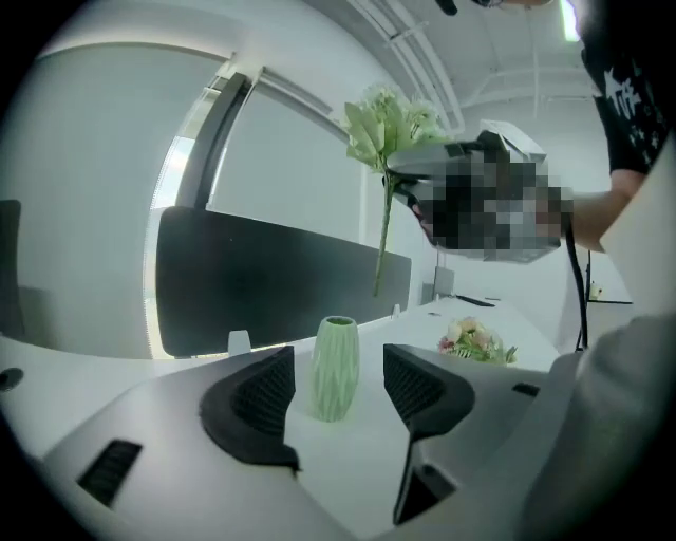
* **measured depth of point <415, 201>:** 161 mm
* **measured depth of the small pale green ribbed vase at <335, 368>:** 142 mm
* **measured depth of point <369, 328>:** 486 mm
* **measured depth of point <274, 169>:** 497 mm
